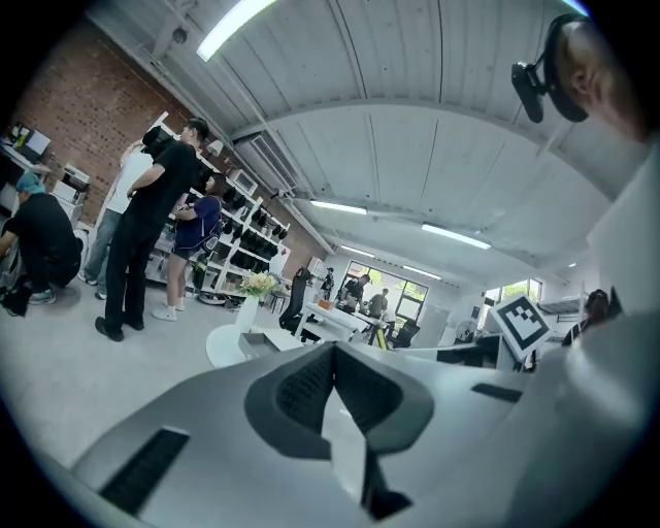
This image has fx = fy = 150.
(1) What's the range from the camera to the surface at (397, 302)?
Solution: It's about 4.76m away.
(2) Which one is more in the foreground, the surface at (224, 222) or the surface at (277, 230)?
Solution: The closer one is the surface at (224, 222).
(3) Find the depth of the surface at (448, 293).
Solution: Roughly 4.50m from the viewpoint.
(4) Out of the surface at (234, 187) and the surface at (393, 274), which one is the farther away?
Solution: I'd go with the surface at (393, 274).
(5) depth of the surface at (432, 167)
Solution: Roughly 1.59m from the viewpoint.
(6) In three-dimensional space, how far apart are the surface at (234, 187) and the surface at (432, 167)?
Solution: I'd say 2.84m.
(7) Distance of the surface at (224, 222) relative to the surface at (277, 230)?
Solution: About 1.18m apart.
